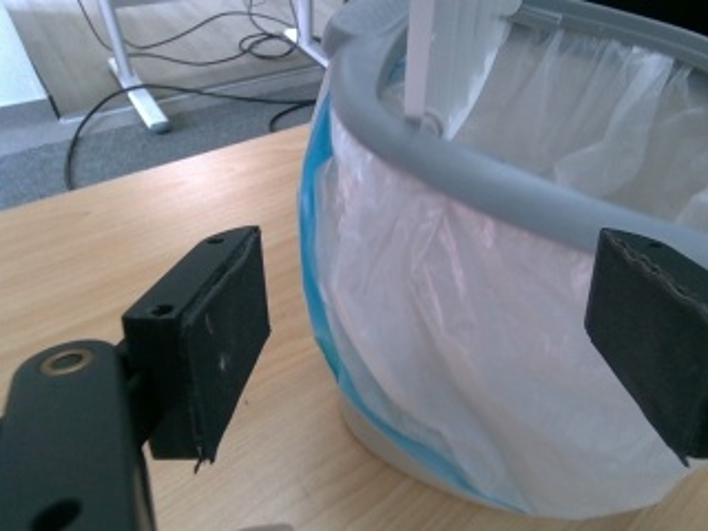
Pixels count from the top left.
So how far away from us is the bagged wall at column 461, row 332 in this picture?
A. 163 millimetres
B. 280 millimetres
A
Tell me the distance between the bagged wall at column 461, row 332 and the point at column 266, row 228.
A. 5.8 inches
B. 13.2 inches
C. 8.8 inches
B
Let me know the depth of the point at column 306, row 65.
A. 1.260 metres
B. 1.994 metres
B
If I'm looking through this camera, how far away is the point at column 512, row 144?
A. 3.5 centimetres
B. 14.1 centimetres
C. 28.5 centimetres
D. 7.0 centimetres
C
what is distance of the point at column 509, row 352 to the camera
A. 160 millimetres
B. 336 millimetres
A
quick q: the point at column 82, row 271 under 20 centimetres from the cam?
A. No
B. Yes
A
